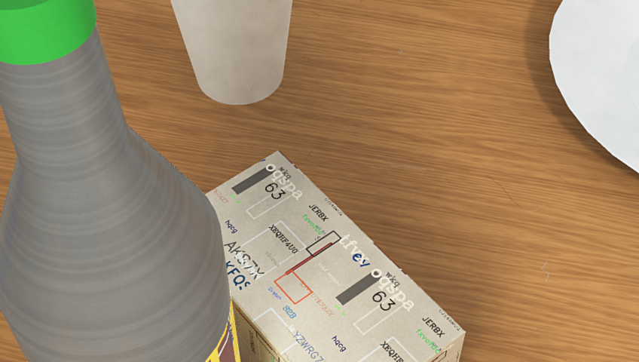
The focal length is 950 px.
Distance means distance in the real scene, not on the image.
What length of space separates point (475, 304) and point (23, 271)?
11.50 inches

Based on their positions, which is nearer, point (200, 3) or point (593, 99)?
point (200, 3)

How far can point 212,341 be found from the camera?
32.4 centimetres

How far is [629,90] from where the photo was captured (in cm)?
60.9

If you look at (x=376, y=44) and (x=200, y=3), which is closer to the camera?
(x=200, y=3)

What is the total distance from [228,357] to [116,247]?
90 millimetres

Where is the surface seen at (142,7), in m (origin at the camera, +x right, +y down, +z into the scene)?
(-0.125, -0.122, 0.668)

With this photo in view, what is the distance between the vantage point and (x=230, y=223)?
449 millimetres

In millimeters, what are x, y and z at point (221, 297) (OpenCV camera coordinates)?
(-33, 39, 321)

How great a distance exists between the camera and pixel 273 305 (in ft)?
1.380

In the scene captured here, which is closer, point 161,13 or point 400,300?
point 400,300

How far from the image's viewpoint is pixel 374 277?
16.92 inches

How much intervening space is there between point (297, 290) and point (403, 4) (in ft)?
1.005

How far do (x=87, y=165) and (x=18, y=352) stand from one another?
274 mm

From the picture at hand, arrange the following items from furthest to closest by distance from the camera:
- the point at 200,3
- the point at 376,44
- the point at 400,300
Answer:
the point at 376,44
the point at 200,3
the point at 400,300

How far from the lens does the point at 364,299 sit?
422 mm

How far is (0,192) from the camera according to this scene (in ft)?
1.851

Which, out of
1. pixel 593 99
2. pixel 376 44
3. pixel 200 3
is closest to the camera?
pixel 200 3

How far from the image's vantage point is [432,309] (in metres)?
0.419

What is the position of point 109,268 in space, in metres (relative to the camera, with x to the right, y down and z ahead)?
(-0.061, 0.026, 0.276)

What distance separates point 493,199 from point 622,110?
0.107 meters

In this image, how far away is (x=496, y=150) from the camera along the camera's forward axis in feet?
1.913

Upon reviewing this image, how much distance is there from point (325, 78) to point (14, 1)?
0.415 m
